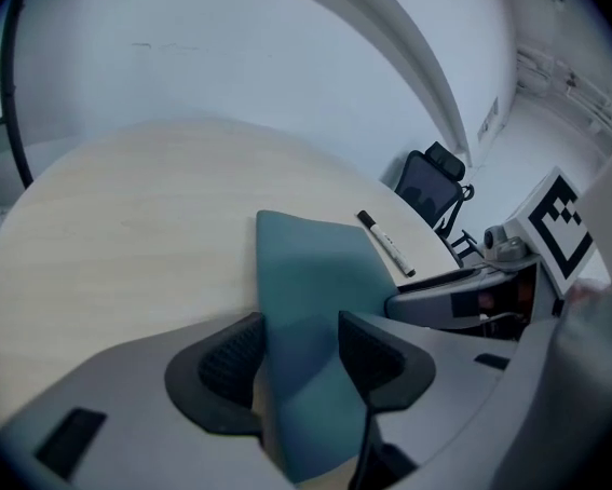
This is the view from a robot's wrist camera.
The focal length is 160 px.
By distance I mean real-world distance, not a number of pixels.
### Measure the straight-line distance from the point at (286, 195) to the point at (264, 199).
The segment joining the point at (286, 195) and the point at (264, 199) has a length of 1.7 inches.

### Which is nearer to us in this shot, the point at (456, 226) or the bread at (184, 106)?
I can't find the bread in this picture.

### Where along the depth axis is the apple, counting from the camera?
I don't see the apple anywhere in the frame.

### Which is the closer of the two, the point at (281, 173) or the black-and-white marker at (385, 242)?
Measured from the camera, the closer of the point at (281, 173) and the black-and-white marker at (385, 242) is the black-and-white marker at (385, 242).

### Along the viewing direction, how far away is the point at (255, 178)?
From the look of it, the point at (255, 178) is 10.3 inches from the camera.

